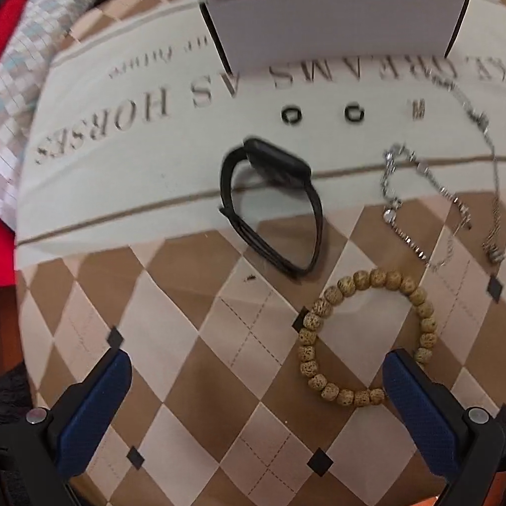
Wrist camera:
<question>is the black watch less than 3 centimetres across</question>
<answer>No</answer>
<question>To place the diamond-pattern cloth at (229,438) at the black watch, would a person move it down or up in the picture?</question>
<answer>Up</answer>
